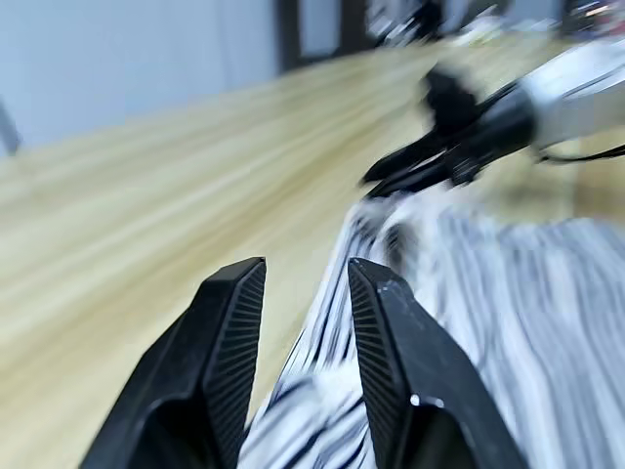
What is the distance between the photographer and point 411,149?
0.942 ft

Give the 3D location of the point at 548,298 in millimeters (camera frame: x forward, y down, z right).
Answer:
(201, 32, 158)

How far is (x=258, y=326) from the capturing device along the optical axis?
0.287 ft

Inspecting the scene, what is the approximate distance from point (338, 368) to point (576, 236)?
23.7 cm

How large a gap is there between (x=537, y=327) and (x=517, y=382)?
0.151ft

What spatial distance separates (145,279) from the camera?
255mm

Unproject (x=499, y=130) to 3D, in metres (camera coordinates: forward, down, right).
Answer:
(0.250, -0.102, 0.155)

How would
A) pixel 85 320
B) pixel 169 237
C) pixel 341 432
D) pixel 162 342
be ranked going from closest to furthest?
pixel 162 342 → pixel 341 432 → pixel 85 320 → pixel 169 237

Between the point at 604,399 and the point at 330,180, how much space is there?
12.95 inches

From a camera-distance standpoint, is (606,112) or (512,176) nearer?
(606,112)

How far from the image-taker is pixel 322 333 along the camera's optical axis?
19.4 cm

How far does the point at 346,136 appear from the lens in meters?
0.541

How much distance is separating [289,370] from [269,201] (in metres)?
0.231

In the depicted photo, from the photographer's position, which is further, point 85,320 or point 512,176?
point 512,176

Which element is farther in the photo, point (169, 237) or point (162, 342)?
point (169, 237)

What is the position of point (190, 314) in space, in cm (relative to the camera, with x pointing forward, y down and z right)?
(6.5, 1.4, -2.7)

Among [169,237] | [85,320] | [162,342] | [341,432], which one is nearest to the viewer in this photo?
[162,342]

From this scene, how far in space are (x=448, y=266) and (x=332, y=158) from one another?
0.286 metres

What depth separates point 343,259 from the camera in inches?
9.97

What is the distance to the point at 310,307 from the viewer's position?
0.701ft

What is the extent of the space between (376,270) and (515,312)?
0.164 metres

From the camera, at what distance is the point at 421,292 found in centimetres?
21.4

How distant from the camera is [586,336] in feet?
0.577
